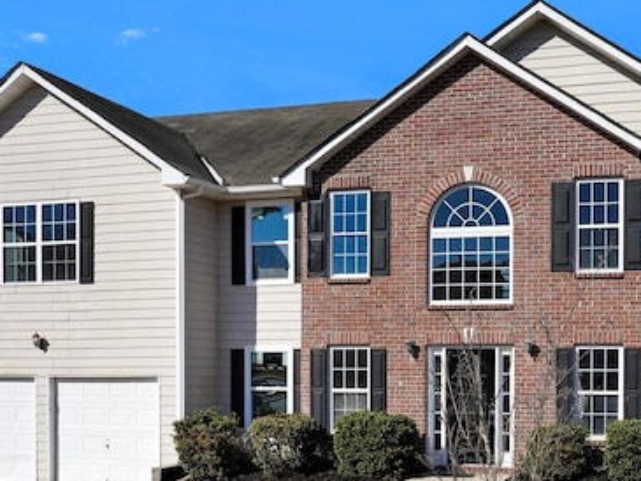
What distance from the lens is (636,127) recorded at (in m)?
17.4

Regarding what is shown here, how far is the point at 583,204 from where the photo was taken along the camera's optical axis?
16774 mm

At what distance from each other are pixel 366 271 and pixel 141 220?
4447 millimetres

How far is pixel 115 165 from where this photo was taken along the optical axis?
63.4ft

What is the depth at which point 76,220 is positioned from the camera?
19.6 meters

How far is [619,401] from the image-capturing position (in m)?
16.2

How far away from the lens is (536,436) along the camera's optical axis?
9.25 metres

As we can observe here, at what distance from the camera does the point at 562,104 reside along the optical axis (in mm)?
16875

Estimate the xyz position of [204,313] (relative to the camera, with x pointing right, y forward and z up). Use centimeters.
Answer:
(-224, 1924, -142)

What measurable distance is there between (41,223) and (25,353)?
2591 mm

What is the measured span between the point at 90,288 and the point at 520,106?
8.91 metres

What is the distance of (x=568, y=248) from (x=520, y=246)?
2.78 ft

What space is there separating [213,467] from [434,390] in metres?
4.19

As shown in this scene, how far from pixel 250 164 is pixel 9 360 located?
619 cm

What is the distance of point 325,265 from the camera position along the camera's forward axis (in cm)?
1839

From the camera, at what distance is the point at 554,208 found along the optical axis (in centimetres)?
1682

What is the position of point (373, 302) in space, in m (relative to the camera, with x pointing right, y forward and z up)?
(0.97, 17.91, -1.14)

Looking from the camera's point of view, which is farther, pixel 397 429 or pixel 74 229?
pixel 74 229

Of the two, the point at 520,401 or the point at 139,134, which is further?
the point at 139,134

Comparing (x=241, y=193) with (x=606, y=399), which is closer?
(x=606, y=399)

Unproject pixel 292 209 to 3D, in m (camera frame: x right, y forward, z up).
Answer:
(-0.54, 19.22, 0.59)
